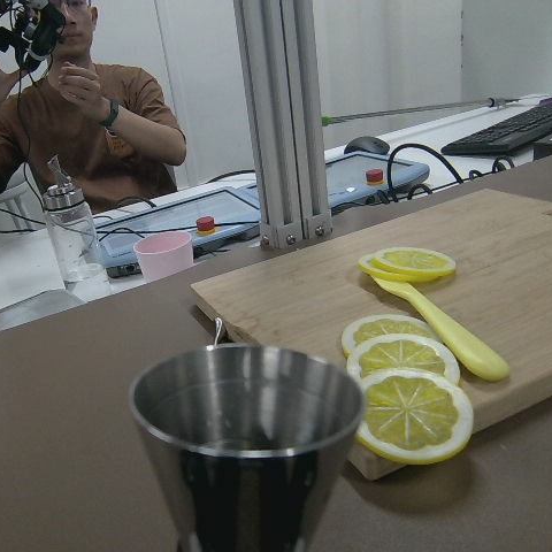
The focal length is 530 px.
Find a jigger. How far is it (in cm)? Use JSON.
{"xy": [246, 426], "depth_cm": 19.4}
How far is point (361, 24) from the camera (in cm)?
234.9
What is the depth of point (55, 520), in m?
0.267
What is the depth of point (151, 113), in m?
1.386
